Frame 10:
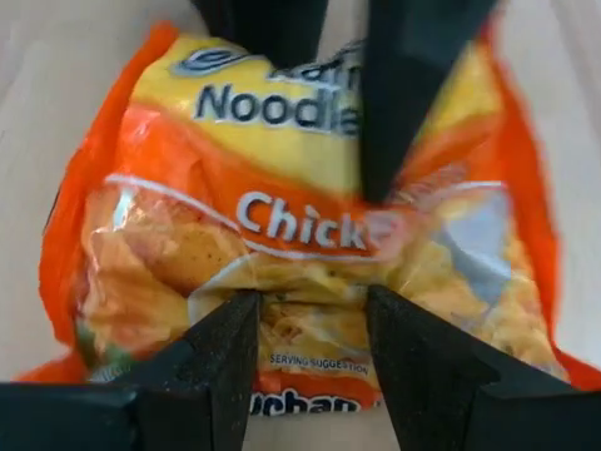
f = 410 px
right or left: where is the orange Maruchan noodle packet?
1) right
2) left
2
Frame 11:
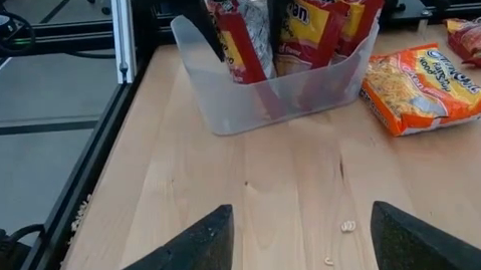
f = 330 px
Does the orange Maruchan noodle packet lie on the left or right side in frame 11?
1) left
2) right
2
